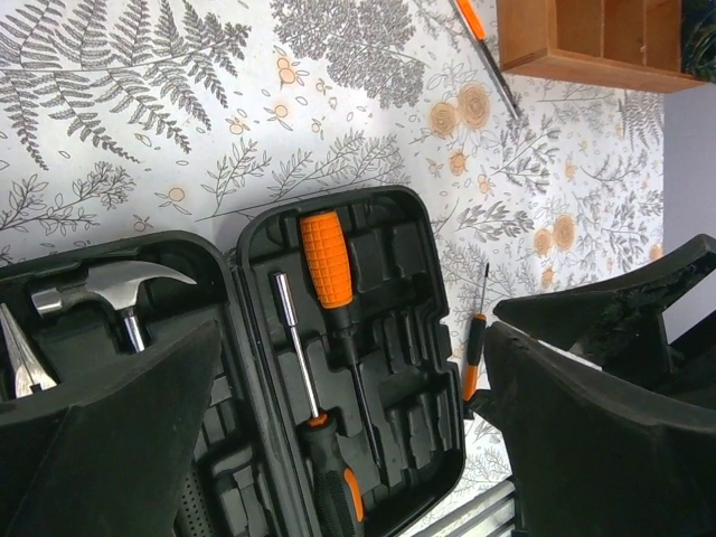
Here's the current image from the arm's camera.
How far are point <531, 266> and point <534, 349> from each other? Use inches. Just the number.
14.0
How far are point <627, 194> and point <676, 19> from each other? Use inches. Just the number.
7.7
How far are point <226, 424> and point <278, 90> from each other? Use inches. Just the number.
8.4
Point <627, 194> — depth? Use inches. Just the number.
21.4
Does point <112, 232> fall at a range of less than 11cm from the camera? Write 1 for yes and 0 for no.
0
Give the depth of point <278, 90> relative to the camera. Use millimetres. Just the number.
283
